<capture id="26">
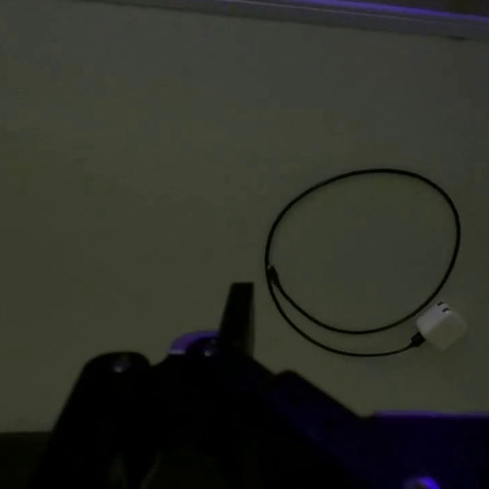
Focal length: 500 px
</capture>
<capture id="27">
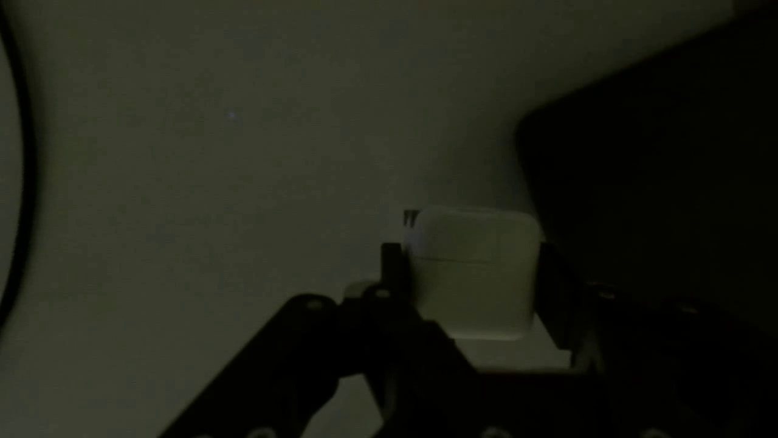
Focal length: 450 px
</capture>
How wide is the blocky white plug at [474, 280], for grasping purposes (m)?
0.042 m
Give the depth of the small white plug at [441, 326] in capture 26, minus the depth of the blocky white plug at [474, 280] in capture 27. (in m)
0.432 m
